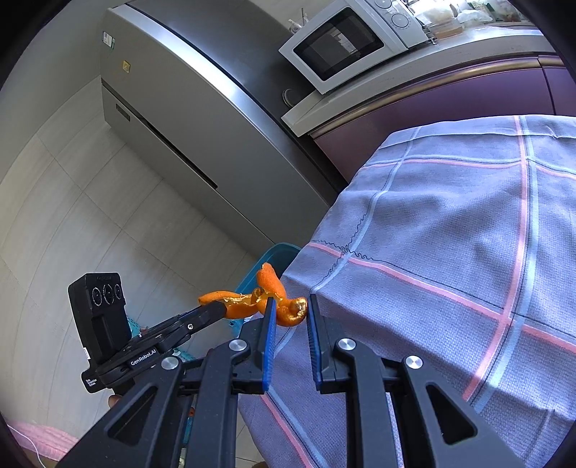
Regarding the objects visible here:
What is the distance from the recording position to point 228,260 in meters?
1.506

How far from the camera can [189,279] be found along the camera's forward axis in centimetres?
133.7

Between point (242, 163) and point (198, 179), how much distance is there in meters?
0.382

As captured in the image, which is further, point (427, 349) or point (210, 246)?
point (210, 246)

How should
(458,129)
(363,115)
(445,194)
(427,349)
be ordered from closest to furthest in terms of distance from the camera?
(427,349)
(445,194)
(458,129)
(363,115)

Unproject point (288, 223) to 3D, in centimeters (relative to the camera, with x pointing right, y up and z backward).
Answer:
(-0.5, 11.2, -95.5)

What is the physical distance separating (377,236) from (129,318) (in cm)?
134.3

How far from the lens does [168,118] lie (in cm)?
67.6

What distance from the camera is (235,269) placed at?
1535 millimetres

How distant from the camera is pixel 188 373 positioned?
6.7 cm

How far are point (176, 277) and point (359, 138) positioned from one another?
1286 mm

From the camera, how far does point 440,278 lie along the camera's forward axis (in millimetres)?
134

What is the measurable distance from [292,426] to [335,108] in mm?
637

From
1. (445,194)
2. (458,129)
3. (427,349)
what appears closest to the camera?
(427,349)

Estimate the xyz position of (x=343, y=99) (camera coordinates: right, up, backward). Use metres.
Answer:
(0.138, 0.381, -0.458)

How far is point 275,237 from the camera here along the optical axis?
1153 mm

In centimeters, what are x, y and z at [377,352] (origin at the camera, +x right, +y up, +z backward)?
(6.1, -7.2, -13.3)

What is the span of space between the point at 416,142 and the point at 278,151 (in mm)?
453

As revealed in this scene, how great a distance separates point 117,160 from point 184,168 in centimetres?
61.7

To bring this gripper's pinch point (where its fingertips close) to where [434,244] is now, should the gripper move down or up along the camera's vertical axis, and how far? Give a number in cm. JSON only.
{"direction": "up", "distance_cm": 4.0}

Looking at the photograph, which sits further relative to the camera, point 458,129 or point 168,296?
point 168,296

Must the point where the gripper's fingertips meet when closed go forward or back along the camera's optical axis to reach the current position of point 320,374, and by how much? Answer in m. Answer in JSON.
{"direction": "back", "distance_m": 0.063}

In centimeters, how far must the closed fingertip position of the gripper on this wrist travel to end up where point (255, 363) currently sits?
5.8

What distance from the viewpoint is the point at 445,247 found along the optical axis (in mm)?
143

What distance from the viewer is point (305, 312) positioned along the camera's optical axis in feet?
0.411

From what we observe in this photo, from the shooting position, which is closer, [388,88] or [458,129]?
[458,129]

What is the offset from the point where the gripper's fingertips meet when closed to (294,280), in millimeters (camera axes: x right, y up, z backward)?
(5, 1, -121)
